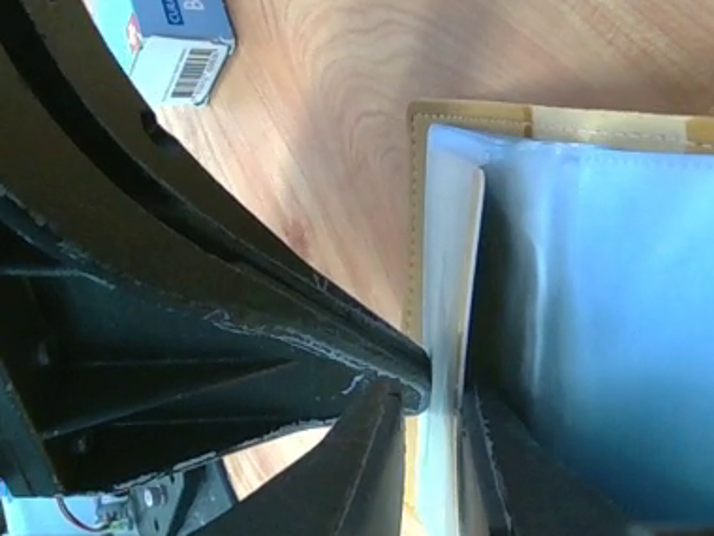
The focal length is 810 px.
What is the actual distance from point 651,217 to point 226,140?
0.694 feet

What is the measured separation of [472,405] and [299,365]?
0.167 ft

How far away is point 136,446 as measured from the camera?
17.3 cm

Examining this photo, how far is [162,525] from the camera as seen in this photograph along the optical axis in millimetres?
362

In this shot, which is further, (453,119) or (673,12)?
(453,119)

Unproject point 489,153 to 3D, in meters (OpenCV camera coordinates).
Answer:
(0.022, -0.019, 0.134)

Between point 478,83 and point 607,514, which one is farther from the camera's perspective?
point 478,83

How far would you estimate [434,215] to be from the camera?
6.81 inches

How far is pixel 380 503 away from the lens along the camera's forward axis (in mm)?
108

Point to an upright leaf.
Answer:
[451,260]

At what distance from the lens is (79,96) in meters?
0.13

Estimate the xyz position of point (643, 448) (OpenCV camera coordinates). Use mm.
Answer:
(40, 25, 108)

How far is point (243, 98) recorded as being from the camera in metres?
0.28

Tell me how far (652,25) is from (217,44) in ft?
0.58

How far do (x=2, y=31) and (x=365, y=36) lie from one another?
104 mm

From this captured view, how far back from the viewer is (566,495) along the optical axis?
0.282 ft

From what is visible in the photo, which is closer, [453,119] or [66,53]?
[66,53]

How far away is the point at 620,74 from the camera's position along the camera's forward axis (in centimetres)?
13.9
